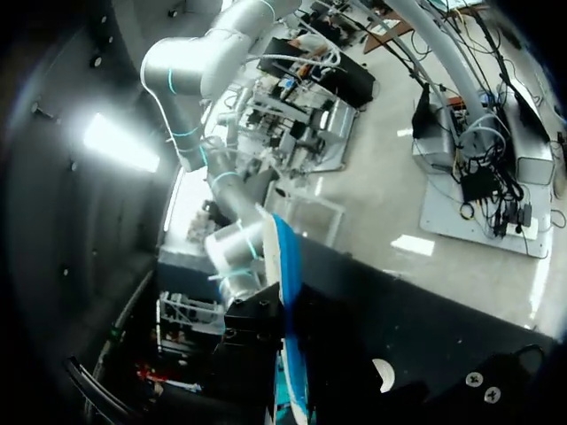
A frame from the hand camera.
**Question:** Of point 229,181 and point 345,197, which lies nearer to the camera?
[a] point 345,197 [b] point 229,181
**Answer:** b

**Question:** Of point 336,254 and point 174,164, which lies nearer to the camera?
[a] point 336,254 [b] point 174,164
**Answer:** a

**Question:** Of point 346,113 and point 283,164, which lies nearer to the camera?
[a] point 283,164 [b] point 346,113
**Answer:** b

